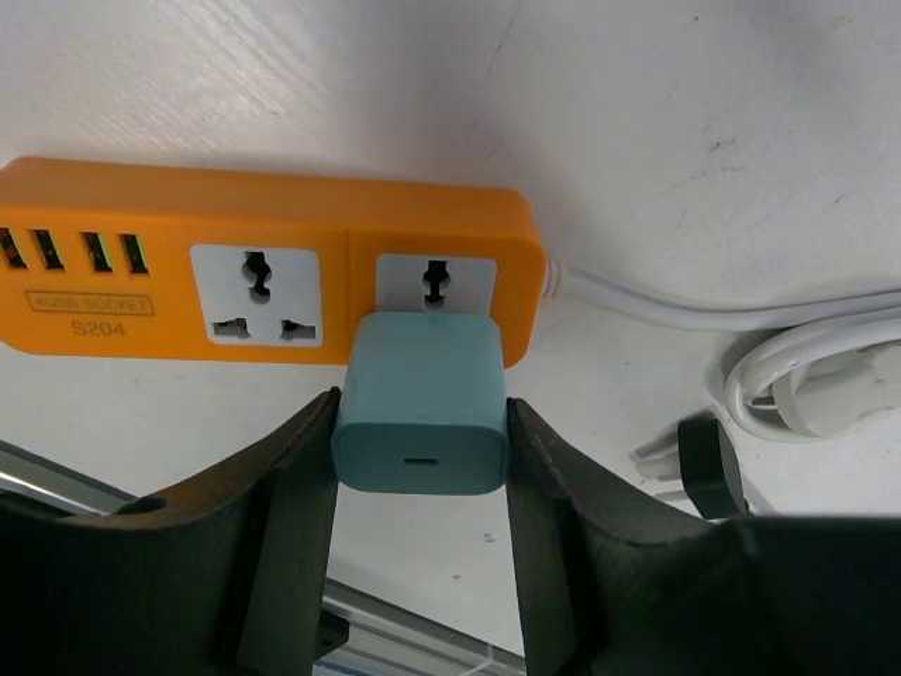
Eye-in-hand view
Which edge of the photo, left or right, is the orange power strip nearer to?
Left

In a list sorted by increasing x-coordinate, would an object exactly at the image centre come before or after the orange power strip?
After

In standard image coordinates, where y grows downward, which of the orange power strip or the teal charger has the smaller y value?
The orange power strip

